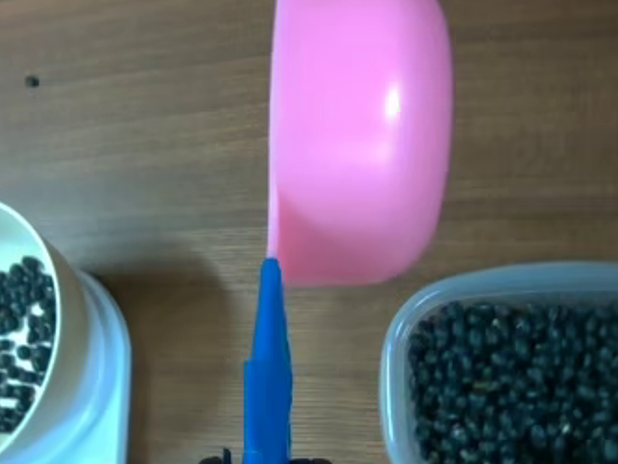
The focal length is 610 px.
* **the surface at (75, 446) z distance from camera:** 14.5 inches
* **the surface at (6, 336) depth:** 15.1 inches
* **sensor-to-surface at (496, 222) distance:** 15.1 inches
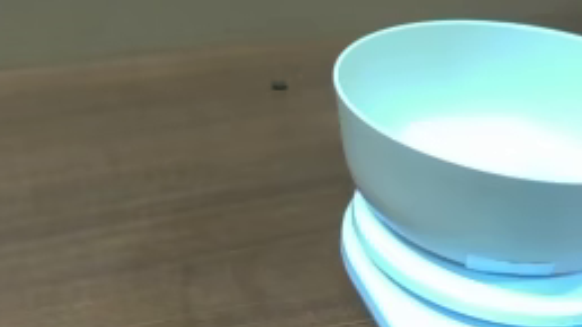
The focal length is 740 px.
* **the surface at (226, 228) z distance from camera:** 16.4 inches
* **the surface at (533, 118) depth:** 16.6 inches
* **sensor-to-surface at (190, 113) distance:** 20.9 inches
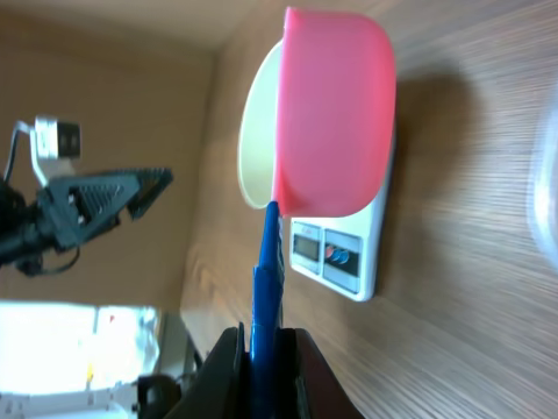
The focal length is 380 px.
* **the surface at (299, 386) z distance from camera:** 2.7 inches
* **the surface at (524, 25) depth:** 10.2 inches
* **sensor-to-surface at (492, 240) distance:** 10.3 inches
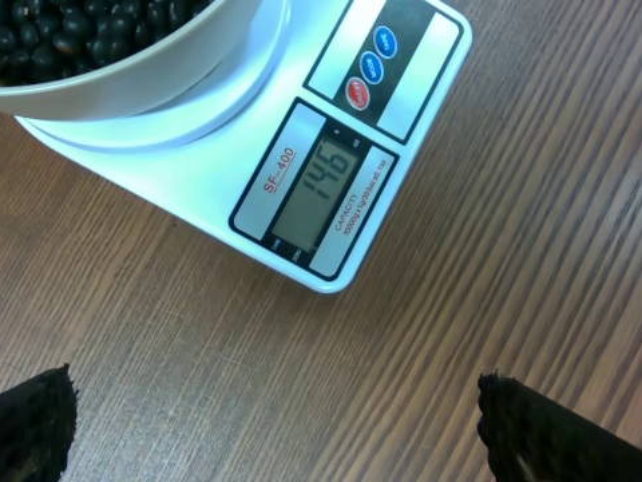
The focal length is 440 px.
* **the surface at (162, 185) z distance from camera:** 7.5 inches
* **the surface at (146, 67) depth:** 4.7 inches
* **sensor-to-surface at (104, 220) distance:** 8.3 inches
